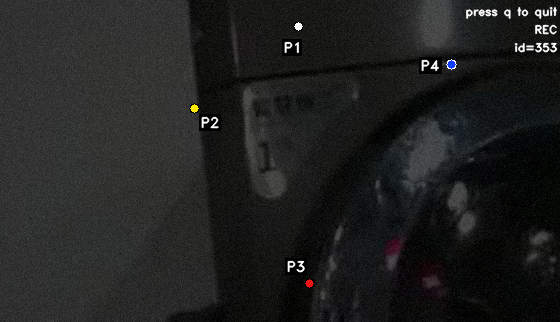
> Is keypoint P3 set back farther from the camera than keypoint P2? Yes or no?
no
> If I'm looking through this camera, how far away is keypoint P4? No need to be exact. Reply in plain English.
Keypoint P4 sits about 0.66 m away.
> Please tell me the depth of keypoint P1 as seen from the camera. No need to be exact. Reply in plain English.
I'd estimate 0.66 m.
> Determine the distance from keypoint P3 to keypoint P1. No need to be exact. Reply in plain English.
They're about 0.27 m apart.
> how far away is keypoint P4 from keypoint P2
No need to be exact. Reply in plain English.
About 0.90 m, straight-line.
